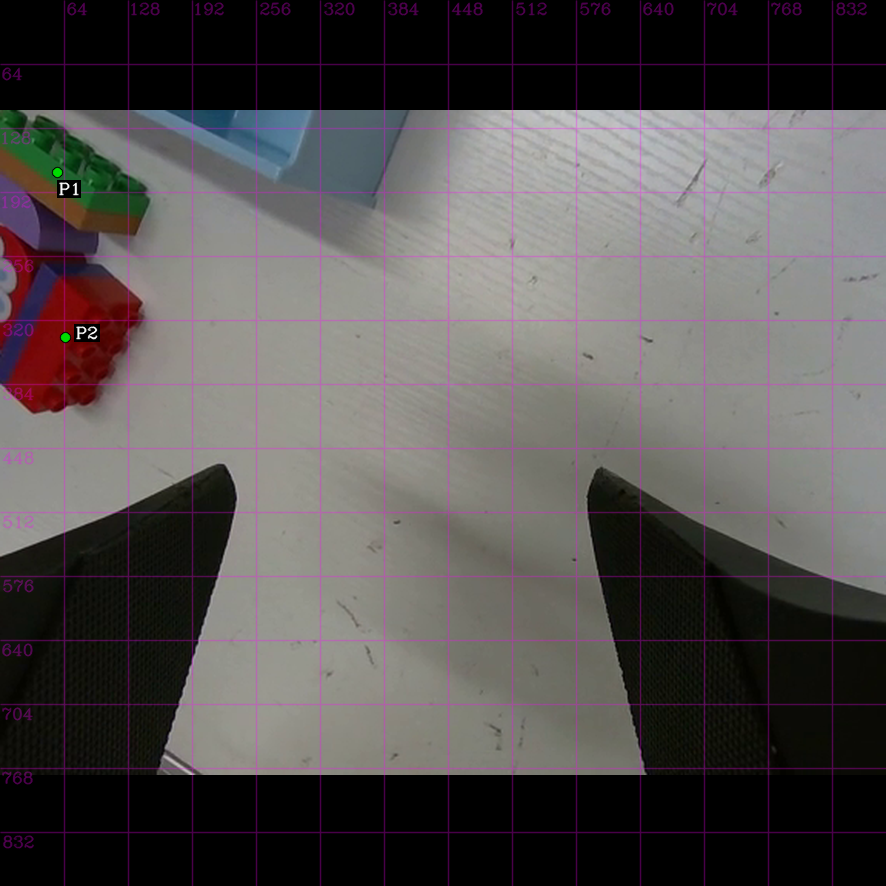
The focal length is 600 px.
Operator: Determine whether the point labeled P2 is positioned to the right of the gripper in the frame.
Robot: No
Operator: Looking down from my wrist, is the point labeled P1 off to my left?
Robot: Yes
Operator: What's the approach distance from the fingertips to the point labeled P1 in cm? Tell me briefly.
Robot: 14.8 centimeters or so.
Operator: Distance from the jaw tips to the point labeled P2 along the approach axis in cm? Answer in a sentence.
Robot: The point labeled P2 is 10.7 centimeters ahead.
